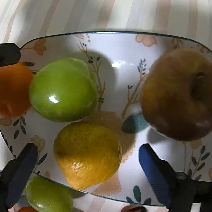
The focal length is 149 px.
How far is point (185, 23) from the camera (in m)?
0.12
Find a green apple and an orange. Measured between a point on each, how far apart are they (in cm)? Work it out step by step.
Green apple: at (63, 90), depth ≈ 10.7 cm
Orange: at (6, 90), depth ≈ 12.5 cm
Offset across the image ≈ 5.9 cm
Depth offset = 12.5 - 10.7 = 1.8 cm
Straight-line distance = sqrt(offset across the image^2 + depth offset^2) = sqrt(5.9^2 + 1.8^2) = 6.2 cm
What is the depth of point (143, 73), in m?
0.13
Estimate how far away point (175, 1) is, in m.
0.12
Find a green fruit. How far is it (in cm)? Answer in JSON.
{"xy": [48, 198], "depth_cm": 13.4}
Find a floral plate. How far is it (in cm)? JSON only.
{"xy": [165, 43], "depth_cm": 10.5}
